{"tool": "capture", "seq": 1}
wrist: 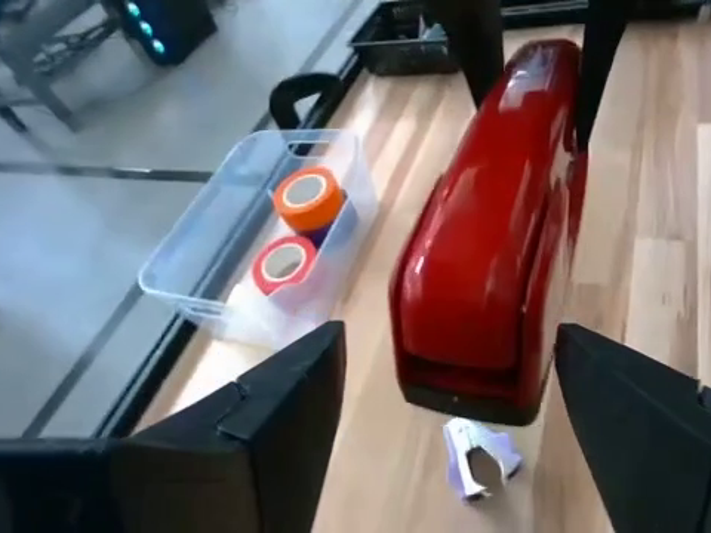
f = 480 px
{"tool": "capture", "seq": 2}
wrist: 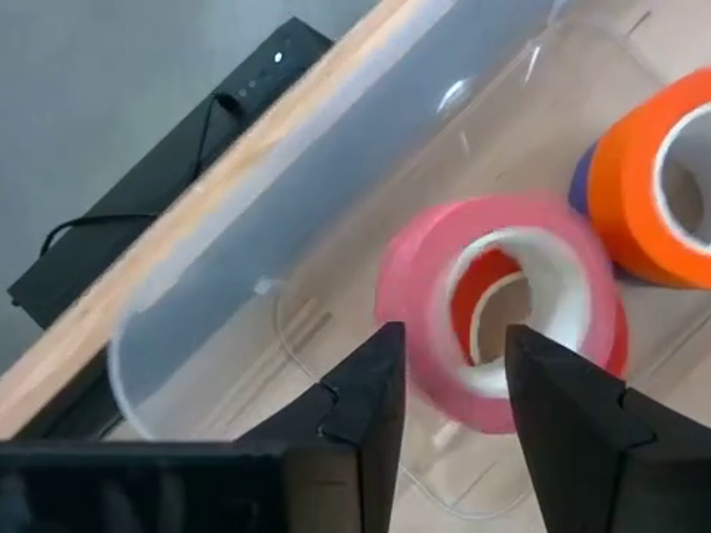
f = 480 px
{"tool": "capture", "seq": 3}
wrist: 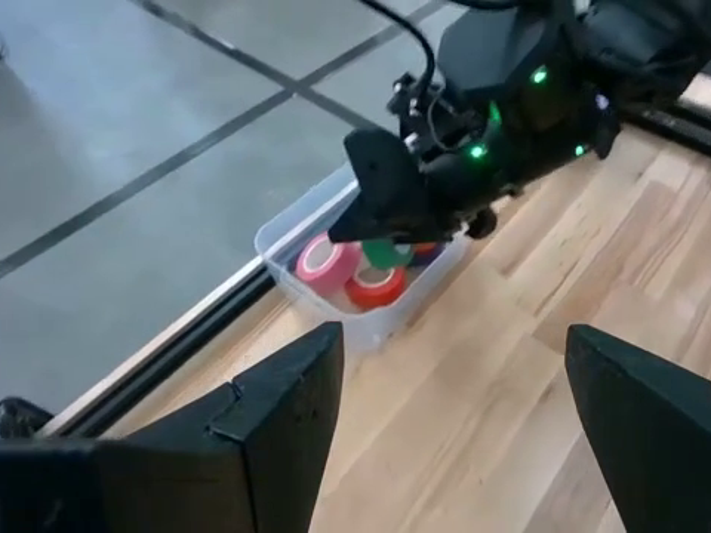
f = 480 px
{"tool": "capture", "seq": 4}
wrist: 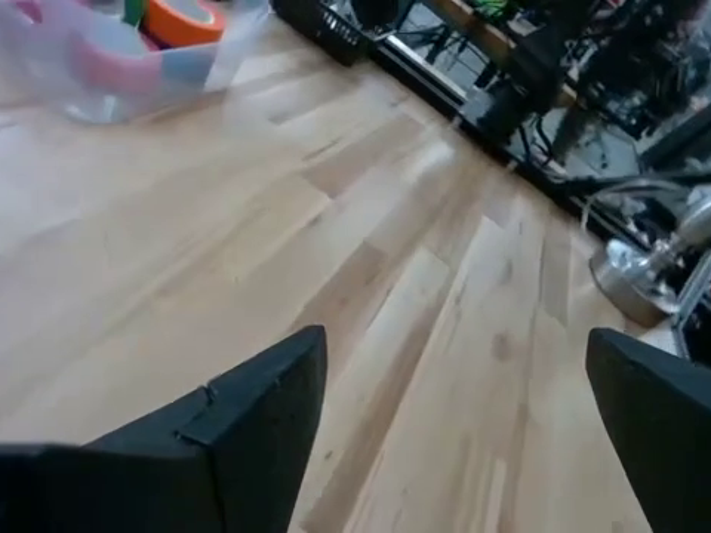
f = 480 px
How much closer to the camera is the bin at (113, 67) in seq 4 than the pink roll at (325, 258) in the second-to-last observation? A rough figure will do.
158mm
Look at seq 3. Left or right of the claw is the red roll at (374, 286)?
left
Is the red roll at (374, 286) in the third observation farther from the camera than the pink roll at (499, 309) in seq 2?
yep
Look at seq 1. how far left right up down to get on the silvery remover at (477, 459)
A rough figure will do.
right by 30mm, down by 161mm
